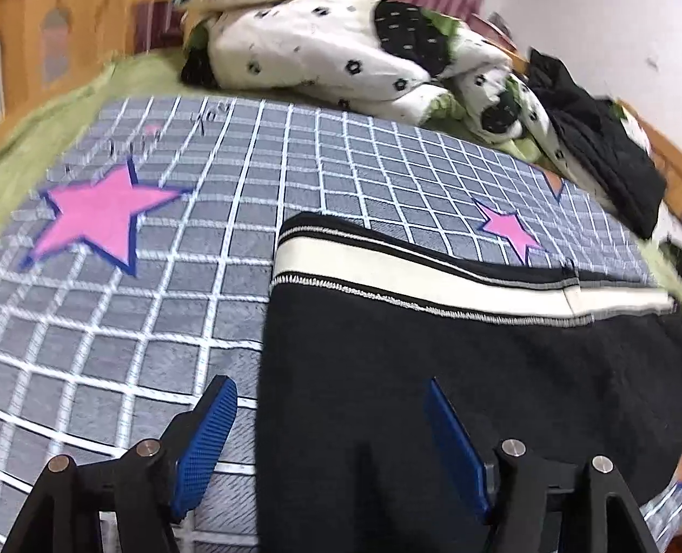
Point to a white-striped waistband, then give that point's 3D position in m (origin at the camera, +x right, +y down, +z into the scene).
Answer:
[422,272], at (0.059, -0.003, 0.237)

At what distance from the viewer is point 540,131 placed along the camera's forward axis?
2.182 feet

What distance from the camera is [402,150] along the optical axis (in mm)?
468

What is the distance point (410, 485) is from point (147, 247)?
0.821 feet

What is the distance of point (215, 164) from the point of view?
337 millimetres

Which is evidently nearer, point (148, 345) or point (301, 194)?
point (148, 345)

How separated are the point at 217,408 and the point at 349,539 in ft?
0.293

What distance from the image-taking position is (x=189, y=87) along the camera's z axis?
54.4 centimetres

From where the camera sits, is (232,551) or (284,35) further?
(284,35)

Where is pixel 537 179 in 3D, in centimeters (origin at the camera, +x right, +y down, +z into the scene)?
(38.4, -19.5, 55.3)

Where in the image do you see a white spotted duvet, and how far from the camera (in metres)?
(336, 55), 0.448 metres

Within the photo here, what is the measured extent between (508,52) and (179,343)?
1259 millimetres

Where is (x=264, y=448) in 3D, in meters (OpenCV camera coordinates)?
(-0.038, 0.086, 0.148)

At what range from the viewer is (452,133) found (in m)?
0.626

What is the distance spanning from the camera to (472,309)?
234 mm

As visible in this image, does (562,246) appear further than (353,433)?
Yes

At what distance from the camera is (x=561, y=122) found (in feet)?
2.176

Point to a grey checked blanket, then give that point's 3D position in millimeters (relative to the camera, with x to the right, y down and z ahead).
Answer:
(173, 298), at (-116, 14, 210)

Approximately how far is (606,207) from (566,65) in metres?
1.374

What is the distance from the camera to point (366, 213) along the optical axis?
333mm
